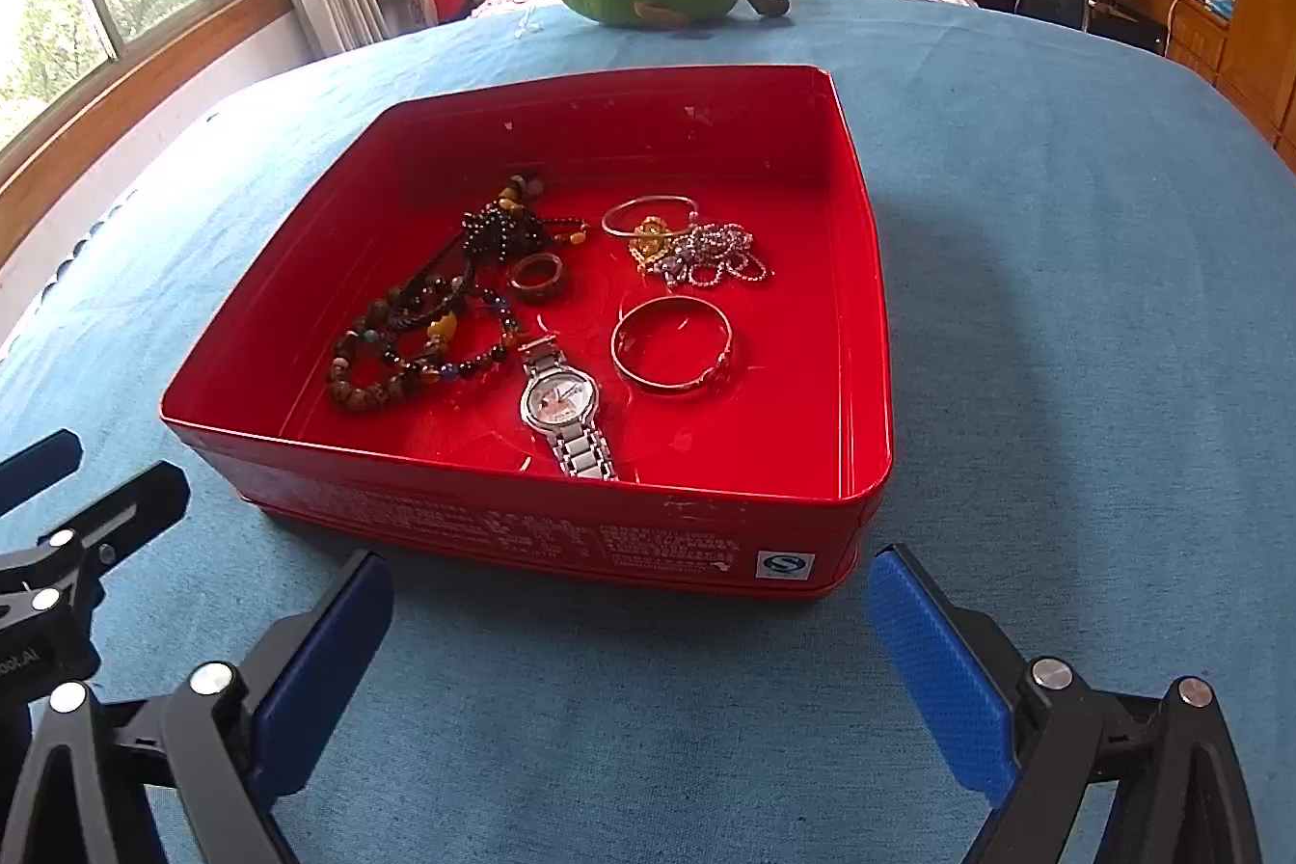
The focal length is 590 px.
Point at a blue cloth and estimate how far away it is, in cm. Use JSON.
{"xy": [568, 832], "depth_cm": 13.7}
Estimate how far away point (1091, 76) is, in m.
0.367
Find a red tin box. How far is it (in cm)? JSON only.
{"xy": [761, 449], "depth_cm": 20.6}
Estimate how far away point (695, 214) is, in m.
0.283
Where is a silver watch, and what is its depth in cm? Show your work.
Location: (557, 397)
Opposite edges: (522, 417), (598, 403)
Size in pixels = sqrt((598 - 522)**2 + (417 - 403)**2) = 77 px
Physical size ~ 3.0 cm
Depth = focal length * physical size / size in pixels = 590 * 3.0 / 77 = 23.0 cm
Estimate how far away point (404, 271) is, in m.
0.302
